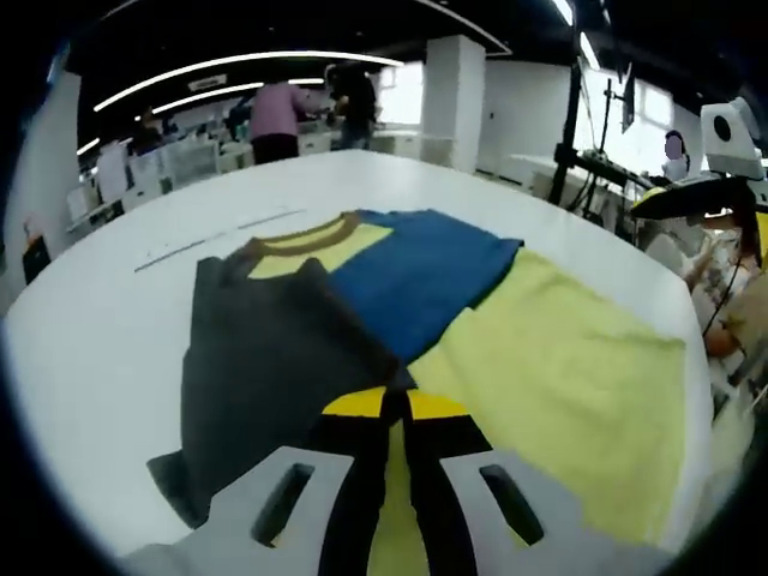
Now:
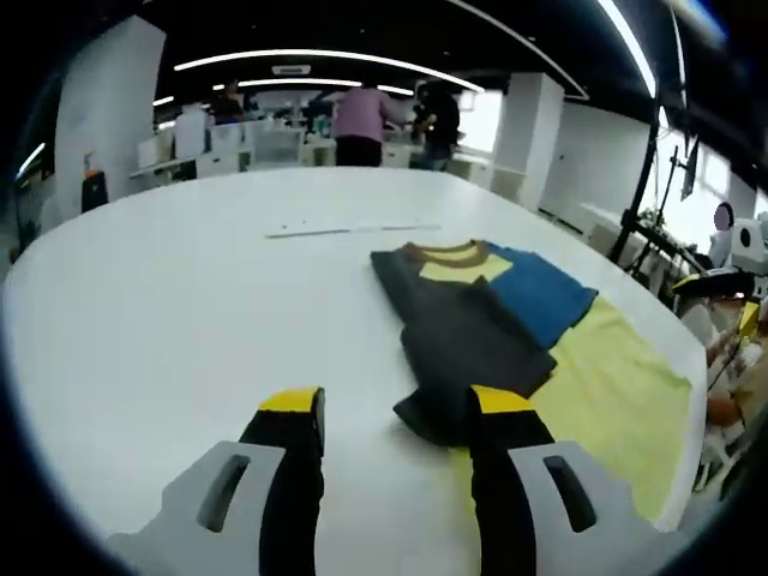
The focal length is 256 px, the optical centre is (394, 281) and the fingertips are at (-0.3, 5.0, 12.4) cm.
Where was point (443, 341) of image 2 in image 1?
[226, 369]
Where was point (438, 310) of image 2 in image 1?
[250, 320]
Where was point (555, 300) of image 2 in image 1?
[449, 268]
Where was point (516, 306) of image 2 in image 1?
[373, 291]
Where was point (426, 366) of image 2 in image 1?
[193, 410]
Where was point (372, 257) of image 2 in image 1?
[199, 267]
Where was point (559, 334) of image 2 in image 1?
[448, 320]
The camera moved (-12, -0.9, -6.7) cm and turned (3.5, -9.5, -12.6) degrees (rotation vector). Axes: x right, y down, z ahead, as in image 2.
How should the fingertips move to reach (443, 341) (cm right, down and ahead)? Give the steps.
In image 1: (226, 369)
Lens distortion: too large to triangulate
Depth ≈ 19.3 cm
Right of the camera = (x - centre x) * depth / focal length = (443 - 394) * 19.3 / 256 = 3.7 cm
Down from the camera = (y - centre y) * depth / focal length = (341 - 281) * 19.3 / 256 = 4.5 cm
Offset = (right, down, depth) - fingertips = (3.7, 4.5, 19.3) - (-0.3, 5.0, 12.4) = (4.0, -0.5, 6.9) cm
Would closing now pinch that exact spot? no
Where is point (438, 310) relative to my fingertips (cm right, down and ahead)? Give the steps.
In image 1: (250, 320)
Lens distortion: too large to triangulate
Depth ≈ 23.2 cm
Right of the camera = (x - centre x) * depth / focal length = (438 - 394) * 23.2 / 256 = 4.0 cm
Down from the camera = (y - centre y) * depth / focal length = (310 - 281) * 23.2 / 256 = 2.6 cm
Offset = (right, down, depth) - fingertips = (4.0, 2.6, 23.2) - (-0.3, 5.0, 12.4) = (4.3, -2.4, 10.8) cm
Would closing now pinch that exact spot? no
